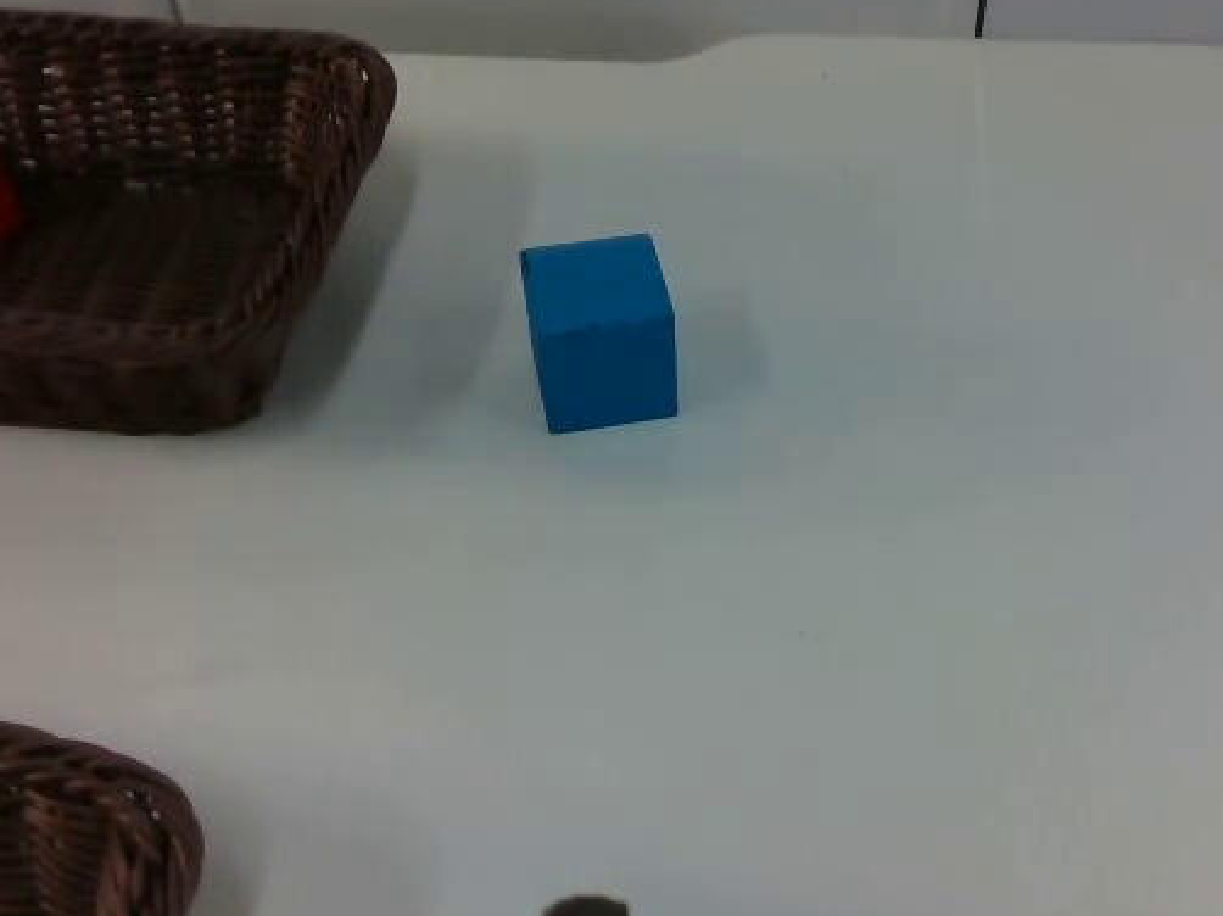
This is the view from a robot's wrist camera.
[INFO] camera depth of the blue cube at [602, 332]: 20.2 in
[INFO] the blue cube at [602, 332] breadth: 2.0 in
